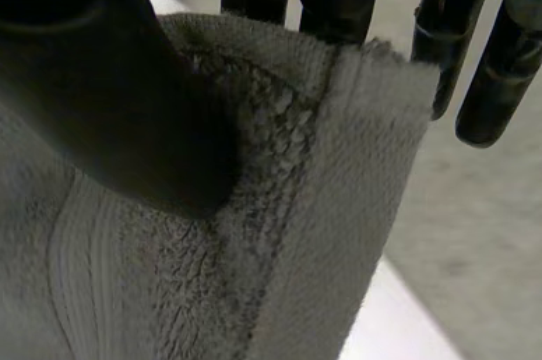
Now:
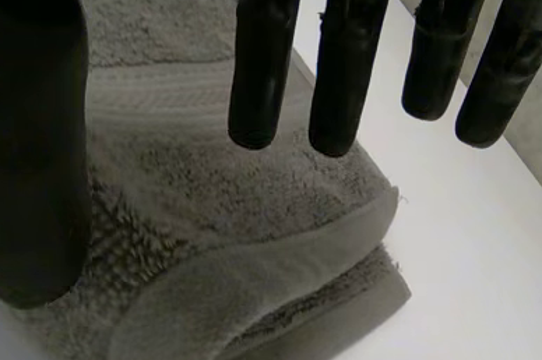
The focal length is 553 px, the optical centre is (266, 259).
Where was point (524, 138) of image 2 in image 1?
[474, 356]
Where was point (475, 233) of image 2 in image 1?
out of view
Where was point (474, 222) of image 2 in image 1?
out of view
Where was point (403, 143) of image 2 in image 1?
out of view
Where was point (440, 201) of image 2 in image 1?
out of view
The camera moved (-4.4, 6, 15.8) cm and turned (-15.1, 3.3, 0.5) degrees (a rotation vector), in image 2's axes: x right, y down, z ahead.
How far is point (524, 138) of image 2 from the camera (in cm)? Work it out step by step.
Same point in image 1: (474, 356)
Lens distortion: small
Without the rotation = (474, 356) rotated by (15.1, -3.3, -0.5) degrees = (436, 207)
Shift in x = 436 - 524 = -88 px
Pixels from centre = 436 - 266 = 170 px
Depth = (focal length · move right - pixels from centre · move ahead) / shift = (553 · (-4.4) - 170 · 15.8) / (-88) = (-2433.2 - 2686) / (-88) = -5119.2 / (-88) = 58.2 cm
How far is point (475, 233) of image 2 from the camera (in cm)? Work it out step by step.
Same point in image 1: out of view, so can't triangulate
Depth by eye ≈ 46.2 cm
